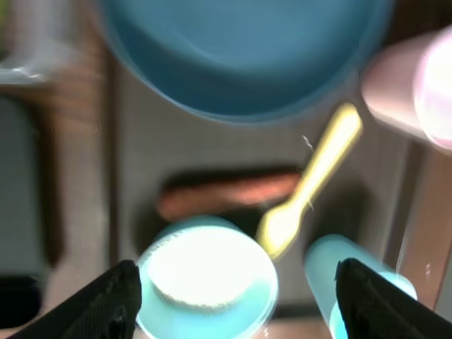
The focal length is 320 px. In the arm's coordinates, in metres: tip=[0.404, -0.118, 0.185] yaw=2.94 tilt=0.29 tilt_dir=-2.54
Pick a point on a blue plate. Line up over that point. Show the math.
Blue plate: at (243, 50)
Going straight down, the gripper lands at: (189, 148)
Error right in the image ≈ 0.046 m
Error up in the image ≈ 0.081 m
Image right, in the arm's axes = (cos(yaw), sin(yaw)) = (cos(2.94), sin(2.94)) = (-0.980, 0.200)
Image up, in the arm's axes = (-sin(yaw), cos(yaw)) = (-0.200, -0.980)
Move = error right · image right + error up · image up = 0.046 · (-0.980, 0.200) + 0.081 · (-0.200, -0.980) = (-0.061, -0.070) m
Goal = tip + move = (0.404, -0.118) + (-0.061, -0.070) = (0.343, -0.188) m
Distance to move = √((-0.061)² + (-0.070)²) = 0.093 m
Lined up to begin with (within 0.02 m)? 0.093 ≥ 0.02, so no
